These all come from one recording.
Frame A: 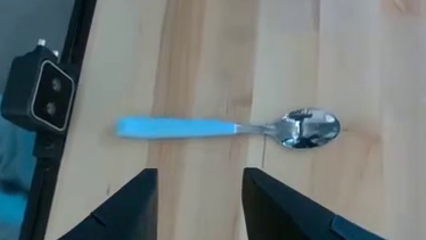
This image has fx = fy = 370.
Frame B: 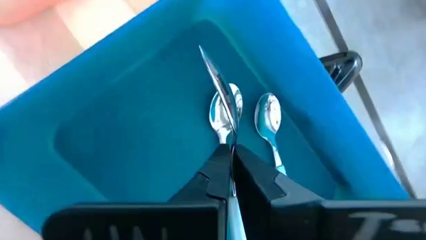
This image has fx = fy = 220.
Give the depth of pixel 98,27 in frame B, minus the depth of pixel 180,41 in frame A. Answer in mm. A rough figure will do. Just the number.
-126
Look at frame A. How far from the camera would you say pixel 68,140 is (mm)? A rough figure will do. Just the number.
282
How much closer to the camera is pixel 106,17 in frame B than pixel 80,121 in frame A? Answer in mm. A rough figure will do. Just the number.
110
